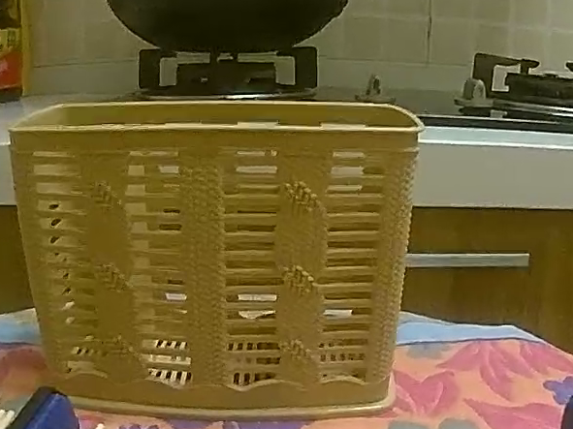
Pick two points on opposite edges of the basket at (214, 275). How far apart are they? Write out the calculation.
Real size ≈ 16.4 cm
Edge pixels: (210, 415), (216, 99)
Apparent size = √((216 − 210)² + (415 − 99)²) = 316 px
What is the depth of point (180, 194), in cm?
24.7
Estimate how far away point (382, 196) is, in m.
0.26
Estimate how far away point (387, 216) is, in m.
0.26
